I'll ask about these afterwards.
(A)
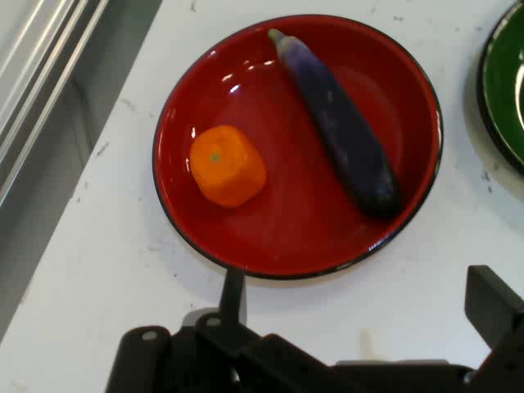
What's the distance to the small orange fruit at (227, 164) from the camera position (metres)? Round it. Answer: roughly 0.40 meters
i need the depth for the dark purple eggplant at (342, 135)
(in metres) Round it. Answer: roughly 0.40 meters
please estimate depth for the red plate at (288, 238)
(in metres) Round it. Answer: roughly 0.42 meters
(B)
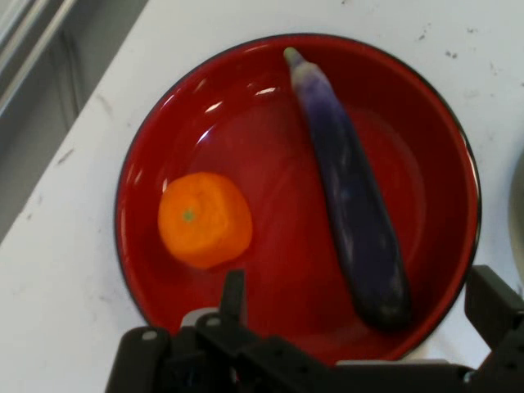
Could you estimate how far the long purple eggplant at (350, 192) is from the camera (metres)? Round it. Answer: roughly 0.32 meters
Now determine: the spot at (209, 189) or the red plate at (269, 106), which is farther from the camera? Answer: the red plate at (269, 106)
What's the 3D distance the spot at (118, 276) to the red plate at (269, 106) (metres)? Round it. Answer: roughly 0.17 meters
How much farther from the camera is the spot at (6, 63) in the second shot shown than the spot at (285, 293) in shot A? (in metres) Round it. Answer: 0.07 meters
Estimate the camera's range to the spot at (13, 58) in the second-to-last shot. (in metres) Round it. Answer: roughly 0.58 meters
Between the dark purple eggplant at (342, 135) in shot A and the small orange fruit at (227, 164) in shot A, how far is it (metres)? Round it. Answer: roughly 0.10 meters
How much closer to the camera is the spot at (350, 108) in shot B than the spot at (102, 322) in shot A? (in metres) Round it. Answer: 0.06 meters
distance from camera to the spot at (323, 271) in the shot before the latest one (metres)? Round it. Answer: roughly 0.37 meters
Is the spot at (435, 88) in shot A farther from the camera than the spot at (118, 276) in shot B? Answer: yep
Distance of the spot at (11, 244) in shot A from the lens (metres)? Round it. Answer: roughly 0.65 meters
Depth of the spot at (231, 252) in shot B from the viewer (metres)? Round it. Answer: roughly 0.34 meters
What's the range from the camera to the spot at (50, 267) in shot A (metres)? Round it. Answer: roughly 0.46 meters
